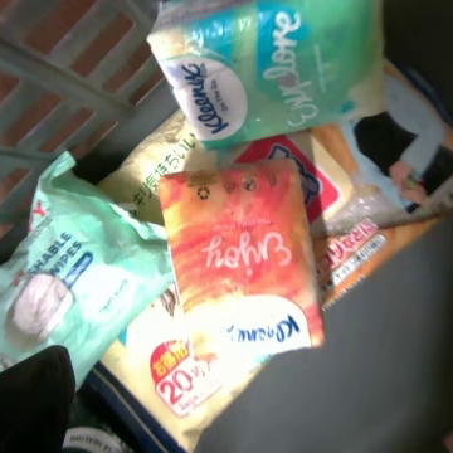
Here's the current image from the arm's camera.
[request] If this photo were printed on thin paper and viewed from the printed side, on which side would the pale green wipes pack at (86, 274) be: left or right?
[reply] left
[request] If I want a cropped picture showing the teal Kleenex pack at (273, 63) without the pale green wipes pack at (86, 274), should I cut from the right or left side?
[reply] left
